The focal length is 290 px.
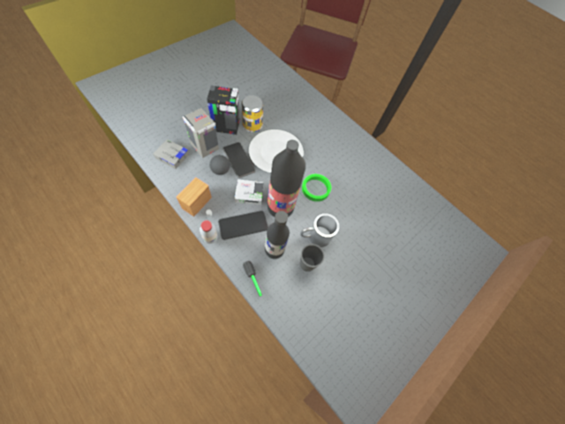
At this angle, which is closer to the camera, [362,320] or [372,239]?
[362,320]

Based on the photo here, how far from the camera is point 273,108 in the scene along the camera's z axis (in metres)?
1.130

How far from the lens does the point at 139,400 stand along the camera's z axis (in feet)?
4.422

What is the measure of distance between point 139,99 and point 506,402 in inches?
87.79

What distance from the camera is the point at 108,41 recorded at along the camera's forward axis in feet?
3.507

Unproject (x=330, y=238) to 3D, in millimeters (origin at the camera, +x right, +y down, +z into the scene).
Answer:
(137, 74, 827)

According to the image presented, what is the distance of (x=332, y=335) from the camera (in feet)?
2.562

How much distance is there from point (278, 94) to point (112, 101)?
62.4 cm

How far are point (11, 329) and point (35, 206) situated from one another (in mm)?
693

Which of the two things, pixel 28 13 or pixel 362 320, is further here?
pixel 28 13

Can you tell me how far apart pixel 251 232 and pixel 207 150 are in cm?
32.9

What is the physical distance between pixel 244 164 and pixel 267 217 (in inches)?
8.28

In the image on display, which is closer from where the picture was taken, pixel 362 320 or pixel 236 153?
pixel 362 320

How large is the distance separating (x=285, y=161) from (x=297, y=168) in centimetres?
3.7

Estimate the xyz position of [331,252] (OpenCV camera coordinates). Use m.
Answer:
(0.150, 0.123, 0.887)

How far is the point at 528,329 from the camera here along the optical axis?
166.6 cm

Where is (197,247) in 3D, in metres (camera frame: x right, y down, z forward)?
(-0.500, 0.210, 1.697)

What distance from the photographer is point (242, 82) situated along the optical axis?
3.862 ft

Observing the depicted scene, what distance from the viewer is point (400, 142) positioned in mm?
2211

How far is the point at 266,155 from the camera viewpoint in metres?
1.022

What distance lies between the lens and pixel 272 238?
28.76 inches
